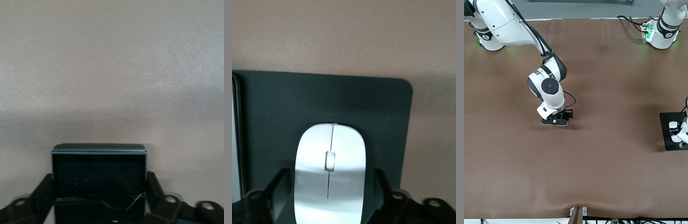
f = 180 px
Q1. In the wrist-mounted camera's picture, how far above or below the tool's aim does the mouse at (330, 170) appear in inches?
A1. 0.7 up

